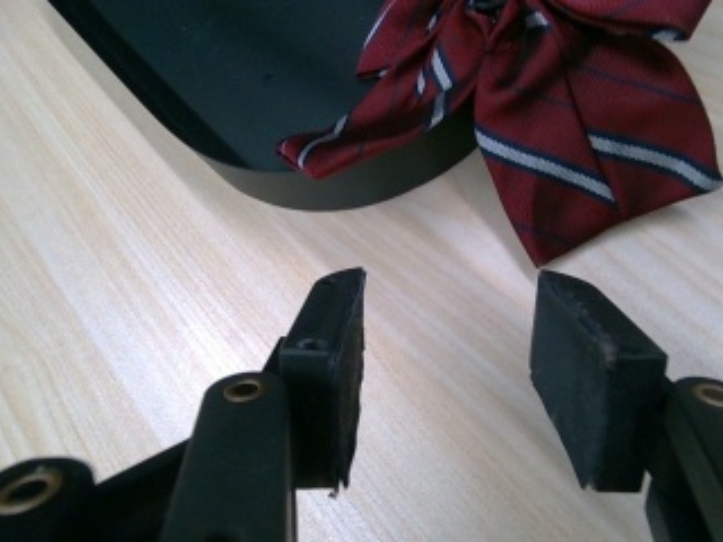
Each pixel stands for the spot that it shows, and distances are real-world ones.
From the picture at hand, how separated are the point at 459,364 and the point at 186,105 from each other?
161 millimetres

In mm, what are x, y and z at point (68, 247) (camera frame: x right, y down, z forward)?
(-123, -10, 217)

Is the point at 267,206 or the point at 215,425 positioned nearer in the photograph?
the point at 215,425

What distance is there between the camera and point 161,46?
235 mm

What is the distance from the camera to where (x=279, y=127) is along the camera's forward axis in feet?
0.65

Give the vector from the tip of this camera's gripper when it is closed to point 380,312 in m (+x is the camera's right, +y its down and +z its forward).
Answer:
(-0.011, 0.006, 0.056)

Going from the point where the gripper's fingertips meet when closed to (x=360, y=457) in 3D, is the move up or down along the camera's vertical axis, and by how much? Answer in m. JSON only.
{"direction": "down", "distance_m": 0.050}

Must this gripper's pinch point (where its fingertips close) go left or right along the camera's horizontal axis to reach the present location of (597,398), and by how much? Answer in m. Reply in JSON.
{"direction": "right", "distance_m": 0.018}

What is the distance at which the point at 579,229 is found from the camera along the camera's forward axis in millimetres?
148

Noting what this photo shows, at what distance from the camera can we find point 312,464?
76 millimetres

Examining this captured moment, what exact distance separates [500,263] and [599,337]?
9.0 cm

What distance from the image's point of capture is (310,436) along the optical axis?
75 mm

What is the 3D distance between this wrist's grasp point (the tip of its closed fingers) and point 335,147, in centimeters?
5.9

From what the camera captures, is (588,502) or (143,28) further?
(143,28)

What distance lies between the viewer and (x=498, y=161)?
0.483 ft

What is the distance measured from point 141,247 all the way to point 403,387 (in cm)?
12.3

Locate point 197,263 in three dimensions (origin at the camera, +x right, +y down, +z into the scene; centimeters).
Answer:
(-6.3, -0.3, 19.5)

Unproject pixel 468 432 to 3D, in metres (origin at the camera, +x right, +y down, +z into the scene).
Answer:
(0.033, 0.049, 0.147)

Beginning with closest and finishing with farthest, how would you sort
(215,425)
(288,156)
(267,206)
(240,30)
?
1. (215,425)
2. (288,156)
3. (267,206)
4. (240,30)

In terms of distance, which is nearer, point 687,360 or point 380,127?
point 687,360

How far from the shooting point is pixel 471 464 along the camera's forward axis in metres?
0.14

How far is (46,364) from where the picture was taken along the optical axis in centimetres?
20.0

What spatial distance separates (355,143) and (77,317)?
0.14m

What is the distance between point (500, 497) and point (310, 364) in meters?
0.10

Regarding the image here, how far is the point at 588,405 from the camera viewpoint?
74mm

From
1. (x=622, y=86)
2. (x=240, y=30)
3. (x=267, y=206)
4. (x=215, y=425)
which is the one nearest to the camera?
(x=215, y=425)

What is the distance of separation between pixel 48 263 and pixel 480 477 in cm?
19.4
